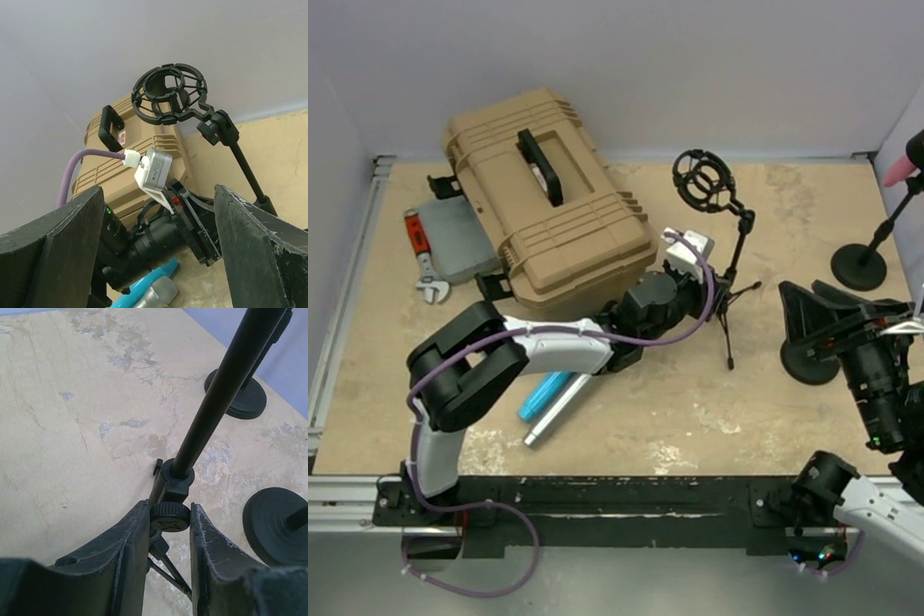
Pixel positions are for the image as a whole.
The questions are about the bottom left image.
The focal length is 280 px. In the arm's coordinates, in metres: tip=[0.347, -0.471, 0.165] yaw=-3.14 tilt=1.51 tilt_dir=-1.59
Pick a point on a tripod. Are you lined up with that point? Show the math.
Tripod: pixel (213, 404)
Going straight down, the gripper lands at: (170, 509)
Error right in the picture ≈ -0.001 m
Error up in the picture ≈ 0.009 m
Picture right, in the arm's axes = (cos(yaw), sin(yaw)) = (cos(-3.14), sin(-3.14)) = (-1.000, -0.002)
Picture up, in the arm's axes = (-sin(yaw), cos(yaw)) = (0.002, -1.000)
Move = error right · picture right + error up · picture up = -0.001 · (-1.000, -0.002) + 0.009 · (0.002, -1.000) = (0.001, -0.009) m
Goal = tip + move = (0.347, -0.471) + (0.001, -0.009) = (0.348, -0.480) m
Distance to move = √(0.001² + (-0.009)²) = 0.009 m
Lined up (within 0.02 m)? 0.009 < 0.02, so yes
